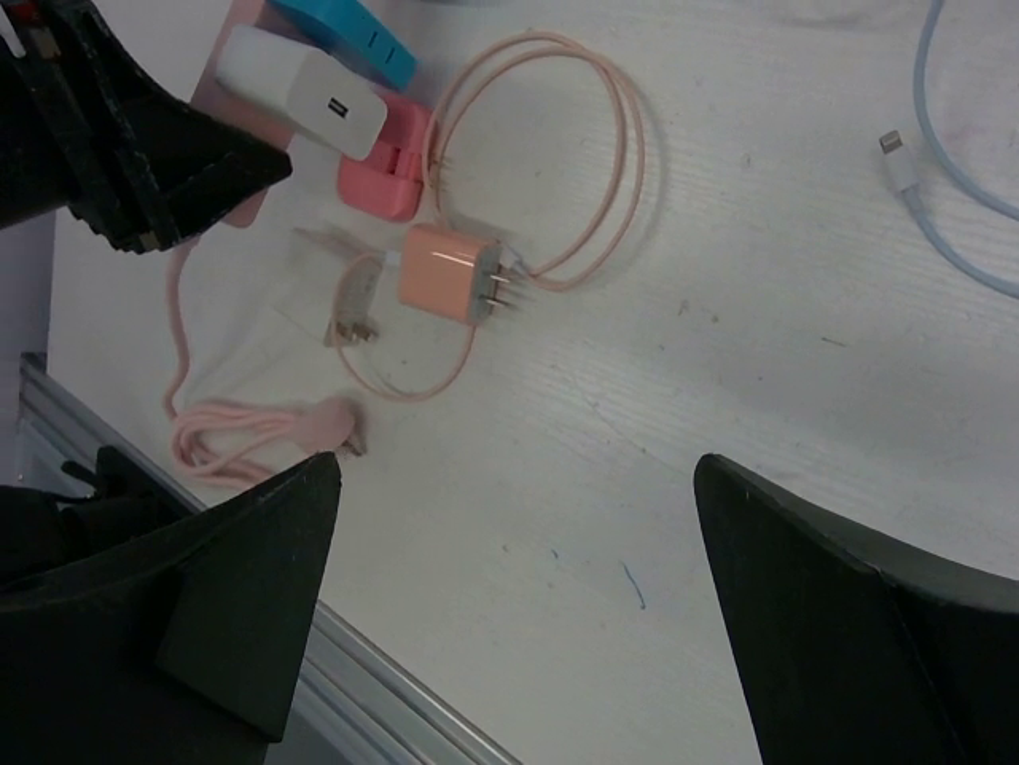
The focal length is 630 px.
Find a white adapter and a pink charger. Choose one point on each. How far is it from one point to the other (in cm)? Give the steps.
White adapter: pixel (284, 75), depth ≈ 26.1 cm
Pink charger: pixel (384, 187), depth ≈ 34.7 cm
Difference in the image plane ≈ 3.0 cm
Depth difference = 34.7 - 26.1 = 8.6 cm
Total distance = sqrt(difference in the image plane^2 + depth difference^2) = sqrt(3.0^2 + 8.6^2) = 9.1 cm
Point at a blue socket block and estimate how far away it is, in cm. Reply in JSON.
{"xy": [341, 27], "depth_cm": 27.0}
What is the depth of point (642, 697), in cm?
30.5
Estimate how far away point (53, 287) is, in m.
0.625
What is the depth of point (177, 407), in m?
0.516
